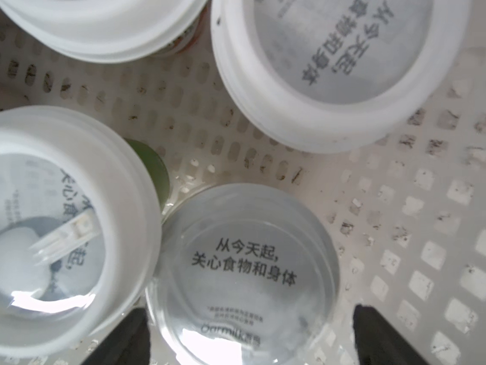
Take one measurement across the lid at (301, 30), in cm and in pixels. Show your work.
Actual span ≈ 6.0 cm
Opposite edges: (212, 30), (463, 30)
Span in pixels = 463 − 212 = 251 px
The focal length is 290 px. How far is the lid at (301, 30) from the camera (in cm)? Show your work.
Distance = focal length × actual span ÷ span in pixels = 290 × 6.0 ÷ 251 = 6.9 cm
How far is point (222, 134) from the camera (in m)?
0.159
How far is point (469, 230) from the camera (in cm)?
8.4
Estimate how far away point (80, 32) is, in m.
0.074
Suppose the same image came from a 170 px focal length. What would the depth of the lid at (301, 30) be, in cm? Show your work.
Distance = focal length × actual span ÷ span in pixels = 170 × 6.0 ÷ 251 = 4.1 cm
